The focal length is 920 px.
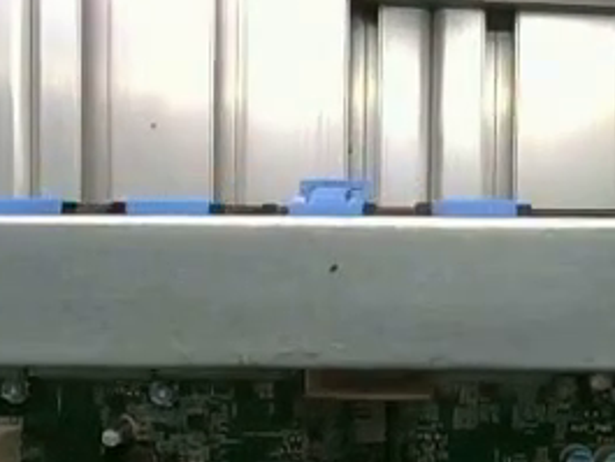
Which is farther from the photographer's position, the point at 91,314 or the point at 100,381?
the point at 100,381

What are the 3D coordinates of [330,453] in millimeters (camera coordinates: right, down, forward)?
(6, 61, 247)

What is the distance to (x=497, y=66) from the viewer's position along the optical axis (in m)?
0.272

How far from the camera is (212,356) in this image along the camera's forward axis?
3.99 inches

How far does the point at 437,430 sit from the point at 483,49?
112mm

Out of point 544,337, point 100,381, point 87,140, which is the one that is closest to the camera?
point 544,337

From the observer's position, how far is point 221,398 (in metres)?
0.252

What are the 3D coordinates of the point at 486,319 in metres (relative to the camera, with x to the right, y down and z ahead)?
(0.020, 0.010, 0.098)

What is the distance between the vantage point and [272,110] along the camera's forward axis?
0.900 ft

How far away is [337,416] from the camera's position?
0.248 metres

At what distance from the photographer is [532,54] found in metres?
0.268

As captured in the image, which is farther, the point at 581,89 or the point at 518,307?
the point at 581,89

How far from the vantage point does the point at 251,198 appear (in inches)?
10.73

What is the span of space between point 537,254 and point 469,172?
171mm

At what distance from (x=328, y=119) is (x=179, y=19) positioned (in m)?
0.052

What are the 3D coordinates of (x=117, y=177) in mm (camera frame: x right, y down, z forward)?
(-55, -15, 278)

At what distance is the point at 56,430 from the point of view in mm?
257

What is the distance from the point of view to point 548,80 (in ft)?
0.874

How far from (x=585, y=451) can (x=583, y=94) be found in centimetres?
10.4

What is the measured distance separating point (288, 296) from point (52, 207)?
41 millimetres

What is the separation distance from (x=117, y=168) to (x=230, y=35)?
51mm

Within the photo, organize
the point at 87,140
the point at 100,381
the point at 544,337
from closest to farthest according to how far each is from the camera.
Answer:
1. the point at 544,337
2. the point at 100,381
3. the point at 87,140
